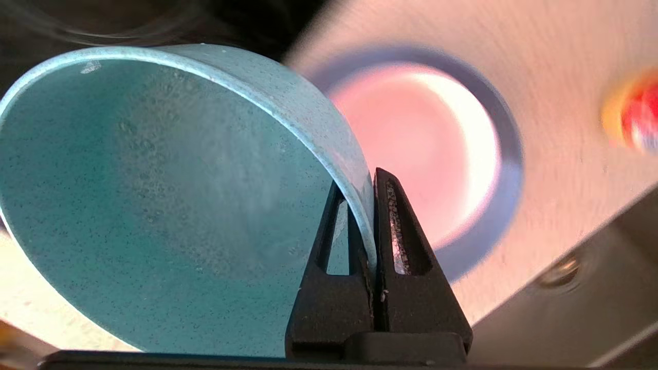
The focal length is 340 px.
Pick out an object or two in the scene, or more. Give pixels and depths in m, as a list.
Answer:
- smaller teal bowl [154, 205]: 0.191 m

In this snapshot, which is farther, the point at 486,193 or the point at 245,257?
the point at 486,193

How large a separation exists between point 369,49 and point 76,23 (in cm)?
18.9

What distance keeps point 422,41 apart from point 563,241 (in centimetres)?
22.5

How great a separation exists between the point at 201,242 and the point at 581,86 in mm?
298

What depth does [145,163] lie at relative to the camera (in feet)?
0.596

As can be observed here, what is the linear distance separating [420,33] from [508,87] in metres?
0.080

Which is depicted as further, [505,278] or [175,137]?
[505,278]

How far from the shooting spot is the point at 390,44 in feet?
0.751

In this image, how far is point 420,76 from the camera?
9.19 inches

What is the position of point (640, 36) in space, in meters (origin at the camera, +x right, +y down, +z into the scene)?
(0.228, -0.113, 0.244)

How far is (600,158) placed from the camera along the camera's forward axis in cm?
27.7

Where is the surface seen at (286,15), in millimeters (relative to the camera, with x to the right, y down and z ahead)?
(-28, -114, 217)

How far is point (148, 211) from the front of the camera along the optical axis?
190 millimetres

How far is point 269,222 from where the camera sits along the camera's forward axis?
0.198 meters

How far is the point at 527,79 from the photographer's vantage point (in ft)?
0.816

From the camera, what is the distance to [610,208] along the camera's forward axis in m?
0.296

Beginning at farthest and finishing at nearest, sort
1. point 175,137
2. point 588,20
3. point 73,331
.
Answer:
point 73,331 > point 588,20 > point 175,137
